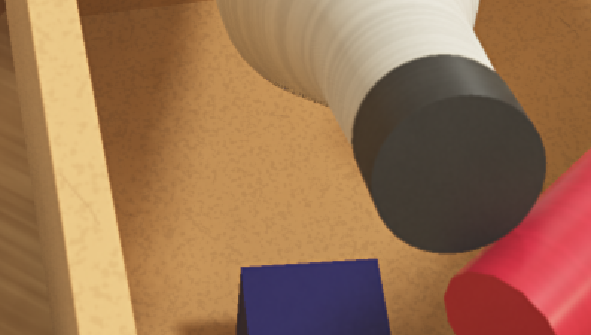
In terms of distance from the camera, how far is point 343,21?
0.295 m

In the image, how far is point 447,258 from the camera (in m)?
0.501

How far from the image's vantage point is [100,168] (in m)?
0.247

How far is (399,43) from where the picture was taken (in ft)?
0.910

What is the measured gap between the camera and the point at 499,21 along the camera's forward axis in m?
0.561

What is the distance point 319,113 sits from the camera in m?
0.531

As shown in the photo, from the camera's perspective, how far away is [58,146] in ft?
0.818

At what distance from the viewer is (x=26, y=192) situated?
50.8 cm
